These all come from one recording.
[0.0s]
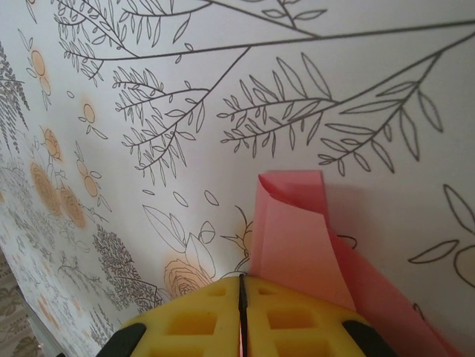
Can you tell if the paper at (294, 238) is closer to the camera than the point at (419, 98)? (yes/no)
No
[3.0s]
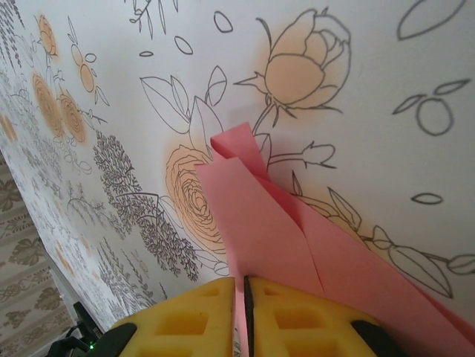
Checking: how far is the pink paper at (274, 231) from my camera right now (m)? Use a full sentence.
The camera's distance to the pink paper at (274, 231) comes out to 0.075 m.
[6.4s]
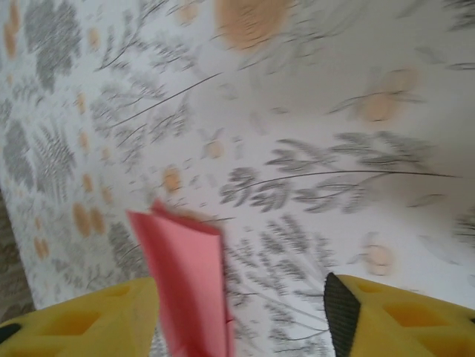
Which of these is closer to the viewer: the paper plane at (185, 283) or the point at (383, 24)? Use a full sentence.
The paper plane at (185, 283) and the point at (383, 24) differ in depth, and the closer of them is the point at (383, 24).
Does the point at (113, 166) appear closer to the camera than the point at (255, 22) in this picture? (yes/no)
No
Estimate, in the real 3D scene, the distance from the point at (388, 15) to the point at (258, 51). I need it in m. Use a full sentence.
The point at (388, 15) and the point at (258, 51) sit about 0.056 m from each other.
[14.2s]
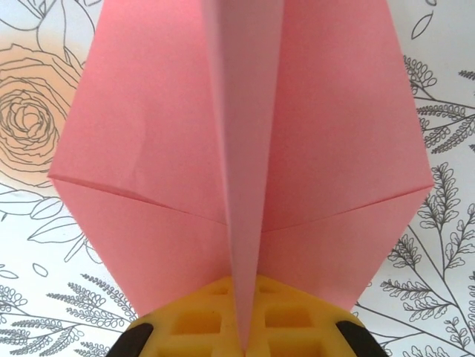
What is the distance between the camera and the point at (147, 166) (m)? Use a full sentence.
Measured from the camera, the point at (147, 166) is 0.081 m away.
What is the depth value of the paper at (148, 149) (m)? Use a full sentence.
From where the picture was taken, the paper at (148, 149) is about 0.080 m away.
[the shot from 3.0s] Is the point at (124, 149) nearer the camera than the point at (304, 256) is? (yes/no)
No
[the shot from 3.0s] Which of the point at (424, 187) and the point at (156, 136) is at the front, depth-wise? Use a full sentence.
Between the point at (424, 187) and the point at (156, 136), the one more in the foreground is the point at (424, 187).
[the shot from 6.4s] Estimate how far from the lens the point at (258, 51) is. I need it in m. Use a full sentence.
Measured from the camera, the point at (258, 51) is 0.136 m away.
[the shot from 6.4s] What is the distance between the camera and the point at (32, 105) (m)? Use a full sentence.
The range from the camera to the point at (32, 105) is 0.346 m.
